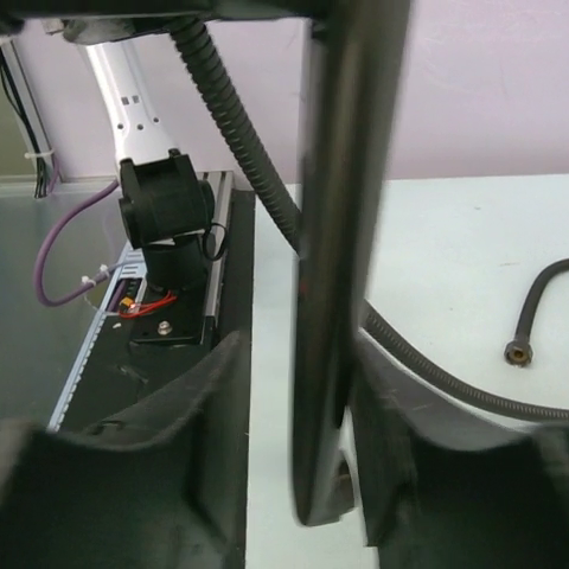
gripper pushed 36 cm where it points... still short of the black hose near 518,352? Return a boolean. false
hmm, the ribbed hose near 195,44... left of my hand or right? left
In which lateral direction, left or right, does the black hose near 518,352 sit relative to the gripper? right
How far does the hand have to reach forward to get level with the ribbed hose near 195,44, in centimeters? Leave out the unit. 9.7
